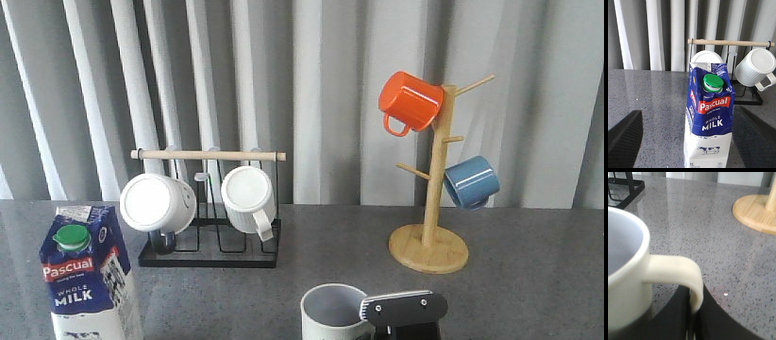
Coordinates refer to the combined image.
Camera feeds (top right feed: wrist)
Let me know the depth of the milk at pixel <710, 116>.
Close to 252 millimeters.
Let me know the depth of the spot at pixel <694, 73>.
Close to 263 millimeters.
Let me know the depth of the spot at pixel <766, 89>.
Close to 617 millimeters.
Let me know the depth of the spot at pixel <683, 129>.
Close to 428 millimeters.
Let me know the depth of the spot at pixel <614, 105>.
Close to 497 millimeters.
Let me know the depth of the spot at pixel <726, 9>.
Close to 606 millimeters.
